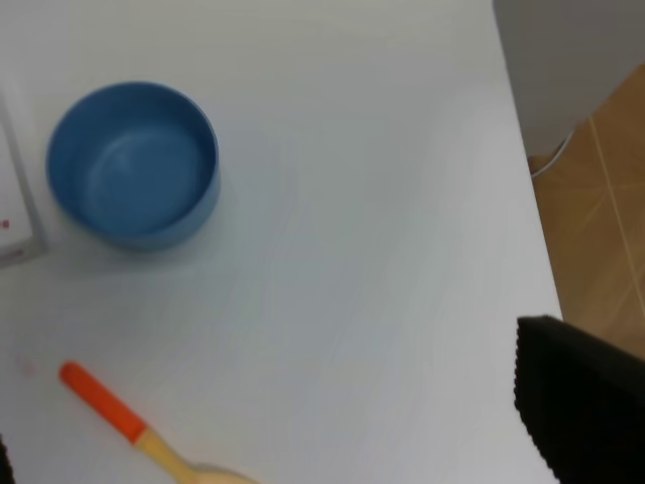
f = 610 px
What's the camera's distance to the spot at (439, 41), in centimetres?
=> about 50.5cm
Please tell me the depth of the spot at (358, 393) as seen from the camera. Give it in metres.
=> about 0.423m
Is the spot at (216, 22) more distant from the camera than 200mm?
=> yes
